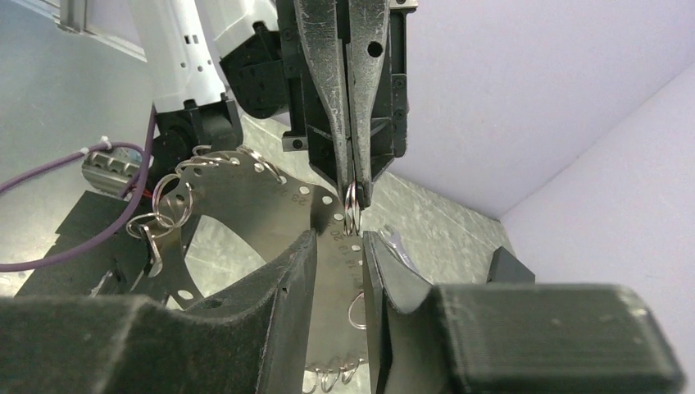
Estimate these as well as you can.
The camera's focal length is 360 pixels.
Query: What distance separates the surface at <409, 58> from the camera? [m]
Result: The surface at <409, 58> sits about 0.651 m away.
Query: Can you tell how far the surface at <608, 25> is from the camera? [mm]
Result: It's roughly 623 mm from the lens.
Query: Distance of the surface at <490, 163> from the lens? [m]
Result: Roughly 0.836 m.
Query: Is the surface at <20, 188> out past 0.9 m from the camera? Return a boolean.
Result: false
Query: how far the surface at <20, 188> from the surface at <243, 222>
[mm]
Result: Just about 370 mm.
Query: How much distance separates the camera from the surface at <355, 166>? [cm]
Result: 15.1 cm.
